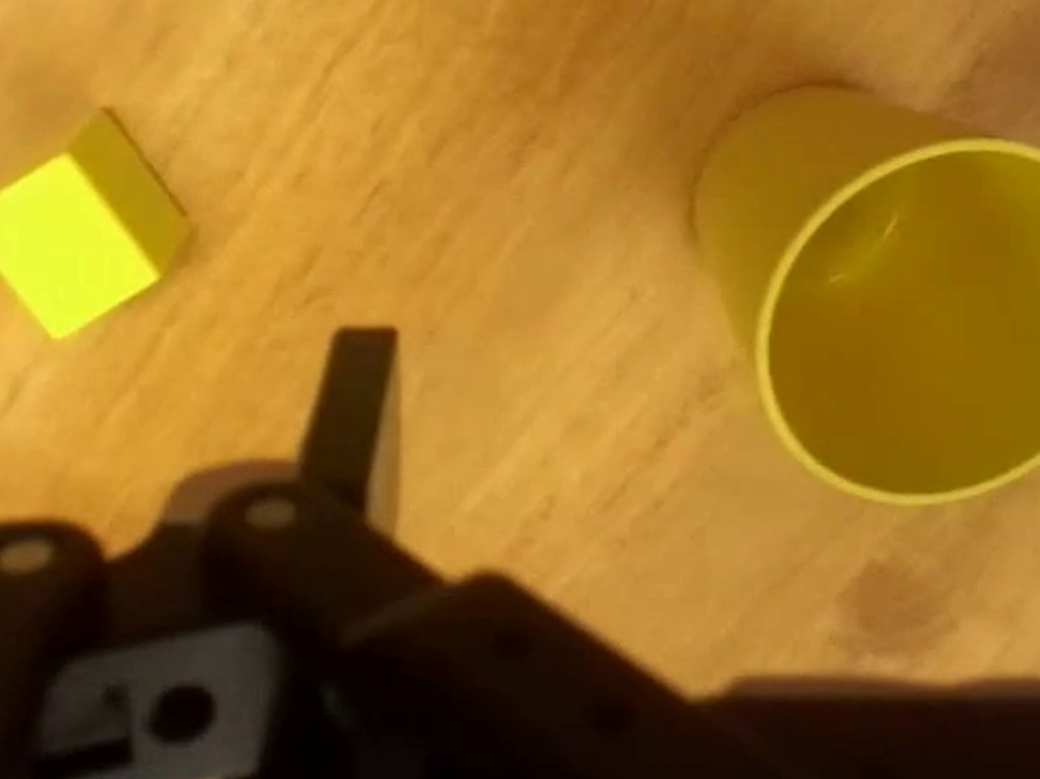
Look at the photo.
Prompt: If a visual-servo error is the yellow cup's pixel position minus the yellow block seen at (77, 229)'s, does the x part of that error point left or right? Return JSON.
Response: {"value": "right"}

Prompt: If the yellow block seen at (77, 229) were mistakenly moved to exactly where the yellow cup is, would it shift to the left or right? Return JSON.
Response: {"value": "right"}

